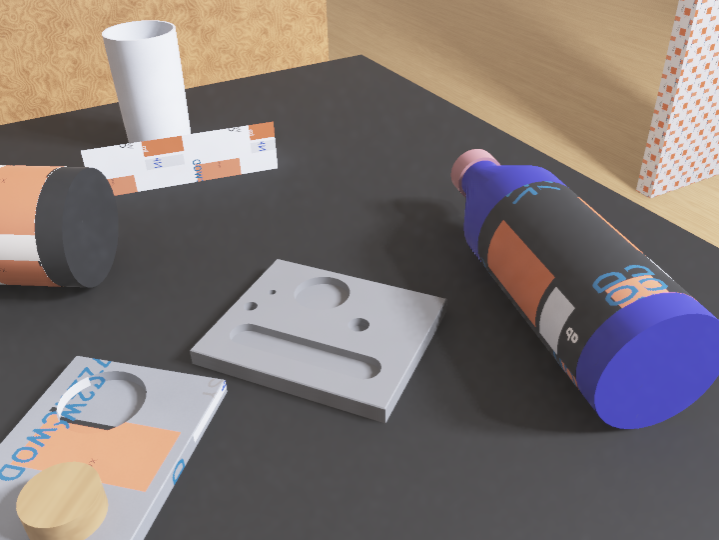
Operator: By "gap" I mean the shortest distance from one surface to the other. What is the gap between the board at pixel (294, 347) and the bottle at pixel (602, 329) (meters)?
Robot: About 0.03 m
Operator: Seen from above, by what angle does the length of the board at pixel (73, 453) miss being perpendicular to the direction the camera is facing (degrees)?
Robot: About 76 deg
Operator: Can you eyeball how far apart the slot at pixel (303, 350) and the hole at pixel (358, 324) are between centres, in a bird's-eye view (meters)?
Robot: About 0.03 m
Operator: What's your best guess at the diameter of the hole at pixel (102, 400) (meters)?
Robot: About 0.04 m
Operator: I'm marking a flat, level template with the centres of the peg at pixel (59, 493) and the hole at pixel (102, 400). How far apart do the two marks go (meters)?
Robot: About 0.06 m
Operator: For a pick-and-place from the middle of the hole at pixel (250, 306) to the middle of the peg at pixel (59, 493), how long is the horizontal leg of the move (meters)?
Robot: About 0.14 m
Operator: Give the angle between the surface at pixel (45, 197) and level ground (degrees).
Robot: About 32 deg
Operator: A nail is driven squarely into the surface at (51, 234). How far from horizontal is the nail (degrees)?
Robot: About 24 deg
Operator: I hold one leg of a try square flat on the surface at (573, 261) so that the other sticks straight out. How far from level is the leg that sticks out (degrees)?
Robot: About 59 deg
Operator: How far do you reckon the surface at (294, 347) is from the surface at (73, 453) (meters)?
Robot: About 0.11 m
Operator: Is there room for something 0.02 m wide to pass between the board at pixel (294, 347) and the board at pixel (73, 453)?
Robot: No
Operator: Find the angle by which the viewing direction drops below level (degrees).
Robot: About 34 deg
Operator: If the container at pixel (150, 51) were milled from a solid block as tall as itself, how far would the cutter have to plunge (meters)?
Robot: About 0.09 m
